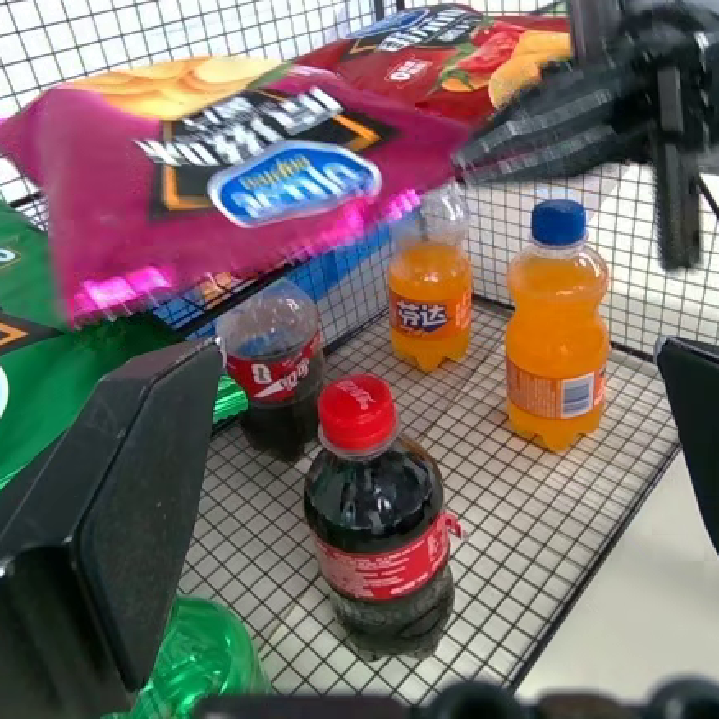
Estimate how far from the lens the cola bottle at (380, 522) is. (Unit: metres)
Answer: 0.264 m
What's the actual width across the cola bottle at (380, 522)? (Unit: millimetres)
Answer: 57 mm
